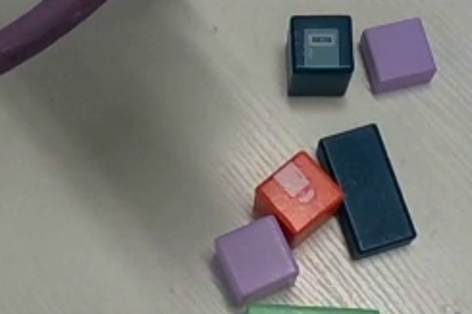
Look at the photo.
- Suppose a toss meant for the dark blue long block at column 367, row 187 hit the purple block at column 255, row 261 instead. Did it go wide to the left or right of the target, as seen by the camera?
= left
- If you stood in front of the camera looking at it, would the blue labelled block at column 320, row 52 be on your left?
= yes
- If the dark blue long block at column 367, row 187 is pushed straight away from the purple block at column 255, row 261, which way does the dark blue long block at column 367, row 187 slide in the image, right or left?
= right
